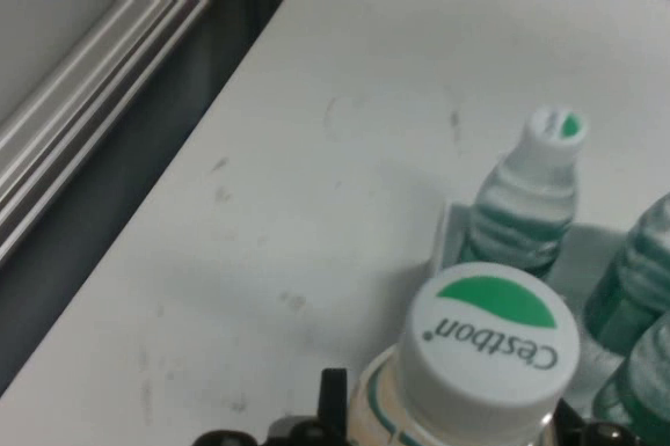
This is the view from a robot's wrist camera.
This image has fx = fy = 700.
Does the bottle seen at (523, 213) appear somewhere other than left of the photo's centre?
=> yes
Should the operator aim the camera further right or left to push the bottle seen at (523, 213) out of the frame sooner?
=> left
